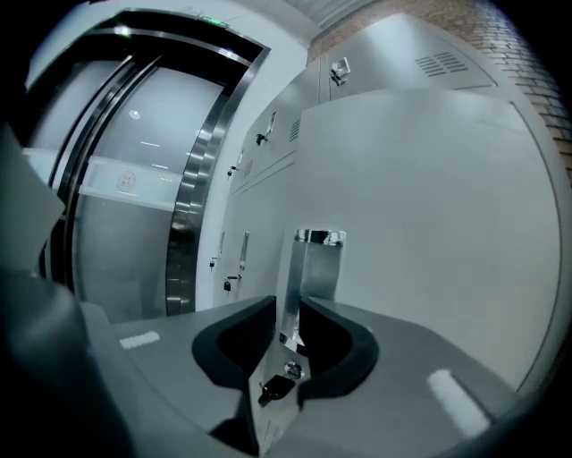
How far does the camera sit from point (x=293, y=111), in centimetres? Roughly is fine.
30 centimetres

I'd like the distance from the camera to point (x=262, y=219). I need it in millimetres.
315 millimetres

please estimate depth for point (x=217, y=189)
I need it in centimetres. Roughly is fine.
65 centimetres

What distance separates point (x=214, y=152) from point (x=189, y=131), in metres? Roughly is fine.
0.41 metres

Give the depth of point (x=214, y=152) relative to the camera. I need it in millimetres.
627 millimetres

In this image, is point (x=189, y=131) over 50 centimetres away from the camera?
yes

